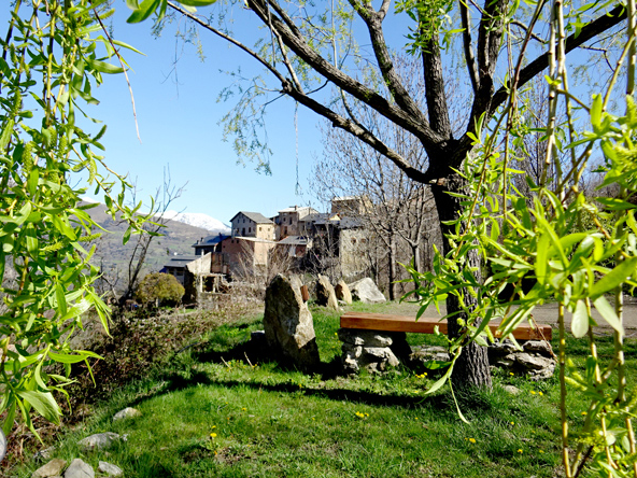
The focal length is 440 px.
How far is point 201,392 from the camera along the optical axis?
180 inches

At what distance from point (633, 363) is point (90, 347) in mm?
6733

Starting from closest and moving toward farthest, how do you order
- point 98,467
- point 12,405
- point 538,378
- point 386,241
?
point 12,405, point 98,467, point 538,378, point 386,241

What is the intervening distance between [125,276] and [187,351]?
79.6 inches

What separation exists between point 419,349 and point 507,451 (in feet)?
9.32

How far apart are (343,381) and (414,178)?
102 inches

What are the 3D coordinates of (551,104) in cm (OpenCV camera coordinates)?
(27, -16, 52)

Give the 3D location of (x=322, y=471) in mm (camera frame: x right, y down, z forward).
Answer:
(25, 1619, 3047)

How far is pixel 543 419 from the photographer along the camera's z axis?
379 centimetres

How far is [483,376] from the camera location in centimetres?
411

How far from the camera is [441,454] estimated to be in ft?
10.7

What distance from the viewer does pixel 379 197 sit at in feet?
47.9

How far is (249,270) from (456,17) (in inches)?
888

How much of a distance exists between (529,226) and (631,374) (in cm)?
596

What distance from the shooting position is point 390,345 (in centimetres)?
555

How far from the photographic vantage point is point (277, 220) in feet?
128

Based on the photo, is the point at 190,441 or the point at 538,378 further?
the point at 538,378

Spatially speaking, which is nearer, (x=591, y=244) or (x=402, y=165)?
(x=591, y=244)

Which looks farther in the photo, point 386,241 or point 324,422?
point 386,241

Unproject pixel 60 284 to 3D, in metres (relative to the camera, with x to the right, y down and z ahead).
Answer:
(-0.37, 0.07, 0.61)

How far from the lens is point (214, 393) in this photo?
455 centimetres

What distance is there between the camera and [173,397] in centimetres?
448

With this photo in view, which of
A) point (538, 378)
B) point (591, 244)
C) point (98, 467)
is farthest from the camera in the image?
point (538, 378)
